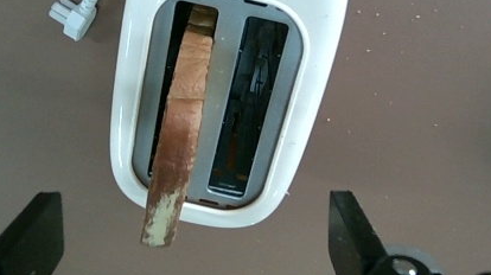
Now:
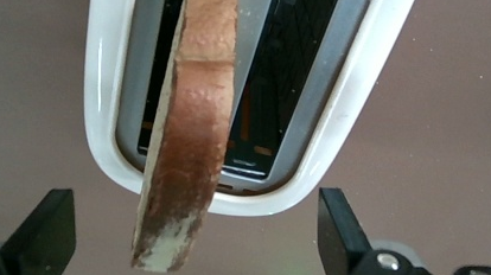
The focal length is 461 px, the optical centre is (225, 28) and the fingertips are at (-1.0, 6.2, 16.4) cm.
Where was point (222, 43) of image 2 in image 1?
[196, 87]
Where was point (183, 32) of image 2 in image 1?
[172, 81]
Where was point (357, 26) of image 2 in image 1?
[294, 79]
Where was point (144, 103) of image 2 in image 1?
[152, 139]
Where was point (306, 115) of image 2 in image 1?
[267, 145]
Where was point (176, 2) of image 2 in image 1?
[173, 65]
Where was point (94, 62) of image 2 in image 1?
[117, 108]
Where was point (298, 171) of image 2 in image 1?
[264, 188]
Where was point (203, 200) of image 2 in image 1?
[183, 182]
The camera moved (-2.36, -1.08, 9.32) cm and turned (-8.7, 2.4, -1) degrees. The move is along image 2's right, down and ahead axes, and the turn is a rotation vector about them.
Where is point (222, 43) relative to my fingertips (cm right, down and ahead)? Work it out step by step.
Same point in image 1: (196, 87)
Lens distortion: small
Corrected for the turn = (196, 87) rotated by (8.7, -2.4, 1) degrees = (176, 16)
Parallax in x = 176 − 222 = -46 px
Pixels from centre = 176 − 225 = -49 px
Depth = (focal length × move right − pixels from centre × move ahead) ÷ parallax = (461 × (-2.36) − (-49) × 9.32) ÷ (-46) = (-1087.96 − (-456.68)) ÷ (-46) = -631.28 ÷ (-46) = 13.7 cm
Right of the camera = (x − centre x) × depth ÷ focal length = (222 − 225) × 13.7 ÷ 461 = -0.1 cm
Down from the camera = (y − centre y) × depth ÷ focal length = (43 − 28) × 13.7 ÷ 461 = 0.4 cm
Offset = (right, down, depth) − fingertips = (-0.1, 0.4, 13.7) − (-1.0, 6.2, 16.4) = (0.9, -5.8, -2.7) cm
Would the fingertips close on that exact spot? no
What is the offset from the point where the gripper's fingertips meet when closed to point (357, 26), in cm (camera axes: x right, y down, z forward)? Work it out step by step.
Same point in image 1: (294, 79)
Lens distortion: small
Corrected for the turn = (294, 79) rotated by (8.7, -2.4, 1) degrees = (274, 10)
Parallax in x = 274 − 357 = -83 px
Pixels from centre = 274 − 225 = 49 px
Depth = (focal length × move right − pixels from centre × move ahead) ÷ parallax = (461 × (-2.36) − 49 × 9.32) ÷ (-83) = (-1087.96 − 456.68) ÷ (-83) = -1544.64 ÷ (-83) = 18.6 cm
Right of the camera = (x − centre x) × depth ÷ focal length = (357 − 225) × 18.6 ÷ 461 = 5.3 cm
Down from the camera = (y − centre y) × depth ÷ focal length = (26 − 28) × 18.6 ÷ 461 = -0.1 cm
Offset = (right, down, depth) − fingertips = (5.3, -0.1, 18.6) − (-1.0, 6.2, 16.4) = (6.3, -6.3, 2.2) cm
Would the fingertips close on that exact spot? no
